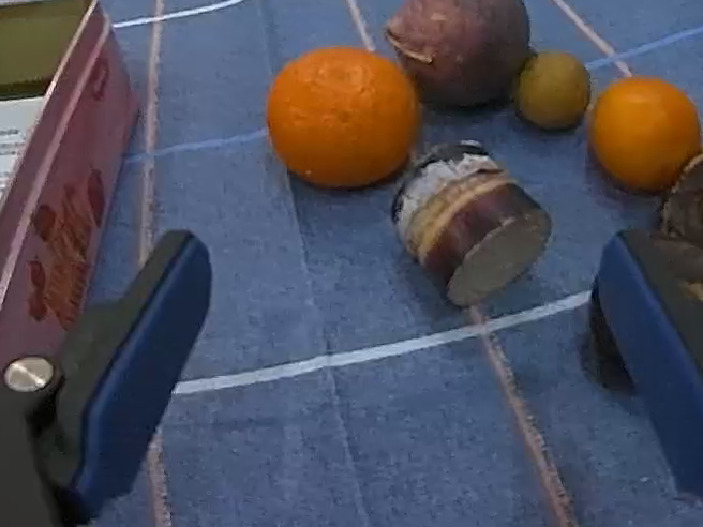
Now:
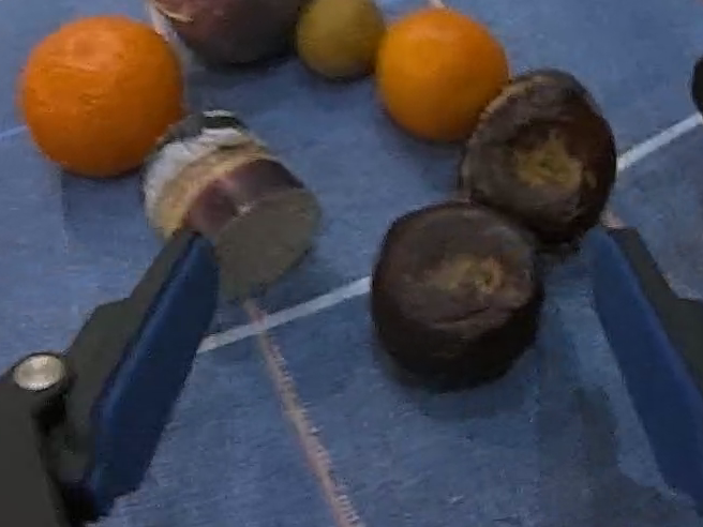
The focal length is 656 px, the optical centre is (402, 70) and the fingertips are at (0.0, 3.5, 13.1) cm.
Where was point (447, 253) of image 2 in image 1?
[663, 274]
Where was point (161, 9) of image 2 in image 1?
[400, 48]
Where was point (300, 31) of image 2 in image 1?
[521, 84]
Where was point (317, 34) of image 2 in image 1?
[537, 89]
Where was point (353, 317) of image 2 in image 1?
[564, 327]
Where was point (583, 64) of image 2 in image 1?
out of view
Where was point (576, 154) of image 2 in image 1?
out of view
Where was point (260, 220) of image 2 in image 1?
[507, 236]
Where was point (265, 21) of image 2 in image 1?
[496, 72]
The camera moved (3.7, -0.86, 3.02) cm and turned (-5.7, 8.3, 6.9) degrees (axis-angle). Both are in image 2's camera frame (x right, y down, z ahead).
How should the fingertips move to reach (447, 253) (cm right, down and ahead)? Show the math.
Match in image 1: (663, 274)
Lens distortion: too large to triangulate
Depth ≈ 12.7 cm
Right of the camera ≈ 0.9 cm
Down from the camera ≈ 3.7 cm
From the fingertips = (right, down, depth) − fingertips = (0.9, 3.7, 12.7) − (0.0, 3.5, 13.1) = (0.9, 0.2, -0.4) cm
If I closed now, would that point be between the fingertips? yes
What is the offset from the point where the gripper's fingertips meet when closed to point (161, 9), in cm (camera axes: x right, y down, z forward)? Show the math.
Match in image 1: (400, 48)
Lens distortion: too large to triangulate
Depth ≈ 18.2 cm
Right of the camera ≈ -7.0 cm
Down from the camera ≈ -1.8 cm
From the fingertips = (right, down, depth) − fingertips = (-7.0, -1.8, 18.2) − (0.0, 3.5, 13.1) = (-7.0, -5.3, 5.1) cm
If I closed now, would that point be between the fingertips? no
